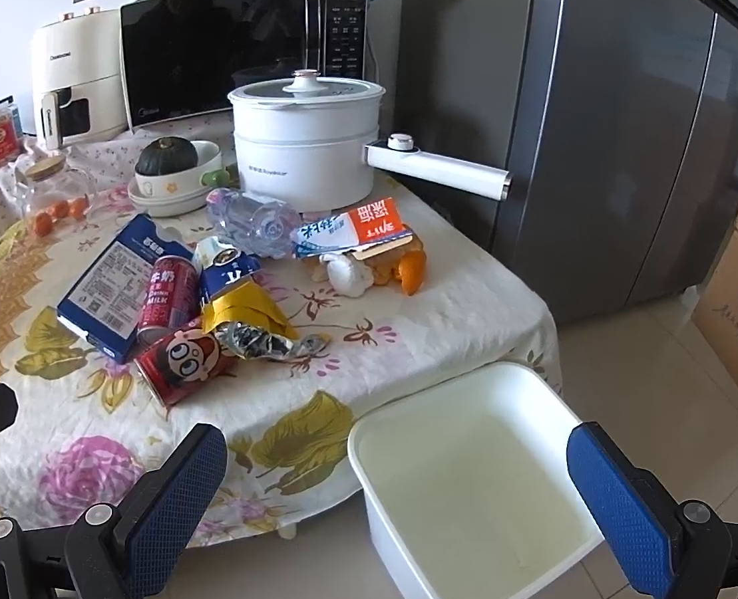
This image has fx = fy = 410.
Q1. How far does the camera sit from point <659, 408>? Answer in cm. Roughly is fine.
A1. 67 cm

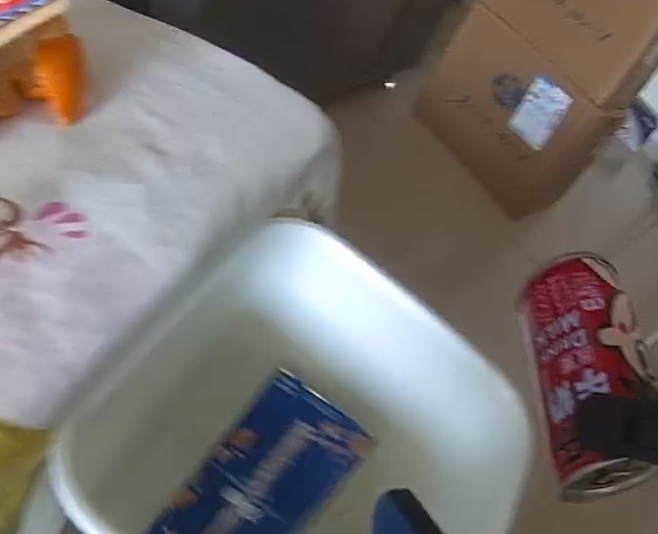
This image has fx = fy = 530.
Q2. How far does the camera sit from point <582, 452>? Answer in cm. Roughly is fine.
A2. 16 cm

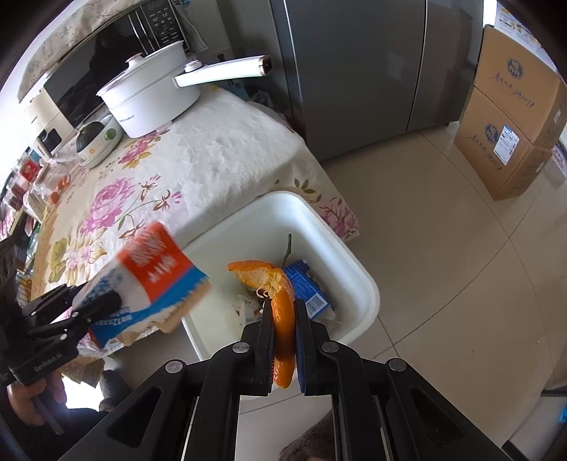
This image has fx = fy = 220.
Q3. How far does the camera sit from point <280, 222>? Answer in cm. Roughly is fine.
A3. 35 cm

